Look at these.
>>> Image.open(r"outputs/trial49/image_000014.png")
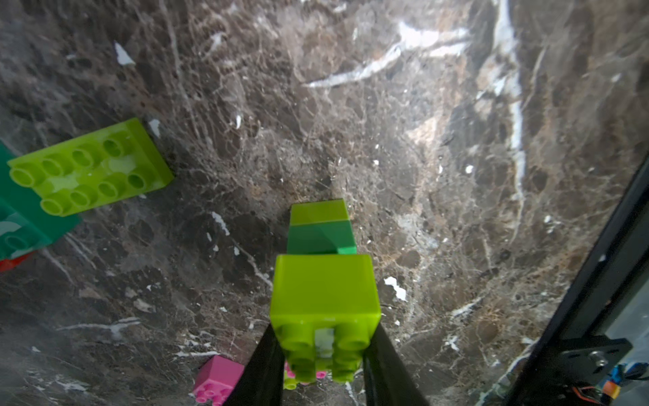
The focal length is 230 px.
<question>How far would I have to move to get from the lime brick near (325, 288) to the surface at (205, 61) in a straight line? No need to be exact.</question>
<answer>10 cm</answer>
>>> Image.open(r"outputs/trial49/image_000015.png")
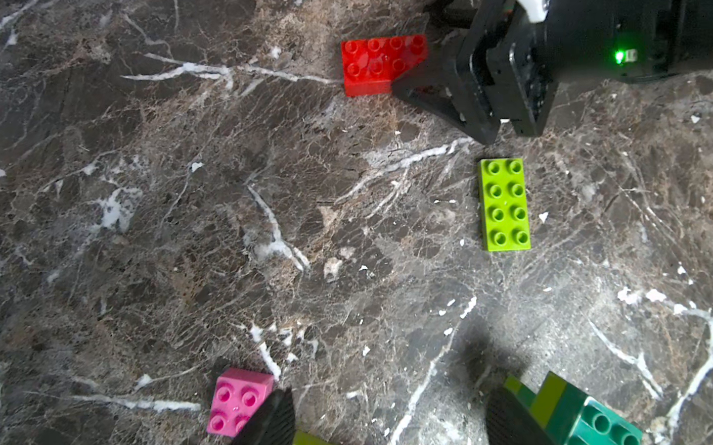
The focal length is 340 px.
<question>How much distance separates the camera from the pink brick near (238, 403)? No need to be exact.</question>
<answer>22 cm</answer>
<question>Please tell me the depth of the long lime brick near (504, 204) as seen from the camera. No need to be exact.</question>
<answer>24 cm</answer>
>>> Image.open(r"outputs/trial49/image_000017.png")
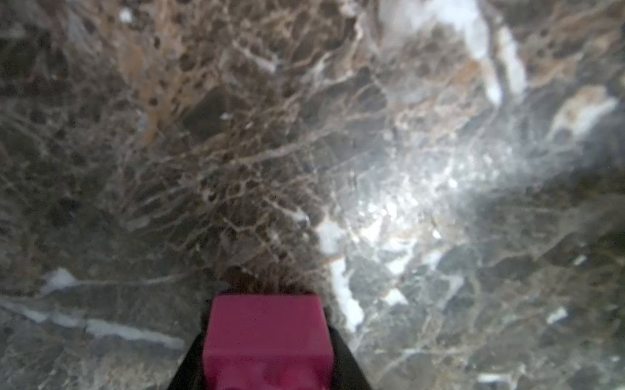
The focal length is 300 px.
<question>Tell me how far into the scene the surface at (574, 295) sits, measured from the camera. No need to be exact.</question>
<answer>11 cm</answer>
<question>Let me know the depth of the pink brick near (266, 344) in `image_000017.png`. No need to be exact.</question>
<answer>8 cm</answer>
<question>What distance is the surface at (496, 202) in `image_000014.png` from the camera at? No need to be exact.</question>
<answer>14 cm</answer>
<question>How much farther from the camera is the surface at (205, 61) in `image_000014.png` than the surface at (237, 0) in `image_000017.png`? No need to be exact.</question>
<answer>4 cm</answer>
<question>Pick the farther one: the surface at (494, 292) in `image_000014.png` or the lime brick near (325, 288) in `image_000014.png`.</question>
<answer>The surface at (494, 292) in `image_000014.png`</answer>
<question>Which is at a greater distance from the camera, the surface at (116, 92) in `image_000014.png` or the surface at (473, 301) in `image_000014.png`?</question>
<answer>The surface at (473, 301) in `image_000014.png`</answer>
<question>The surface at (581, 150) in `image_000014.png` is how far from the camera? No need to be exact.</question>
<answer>12 cm</answer>
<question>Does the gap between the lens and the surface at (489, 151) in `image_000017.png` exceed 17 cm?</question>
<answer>No</answer>
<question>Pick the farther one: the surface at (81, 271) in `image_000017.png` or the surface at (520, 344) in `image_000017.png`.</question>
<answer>The surface at (520, 344) in `image_000017.png`</answer>
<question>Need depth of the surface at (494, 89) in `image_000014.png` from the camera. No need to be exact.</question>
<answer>11 cm</answer>
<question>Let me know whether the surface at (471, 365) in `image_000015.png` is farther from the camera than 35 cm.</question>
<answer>No</answer>
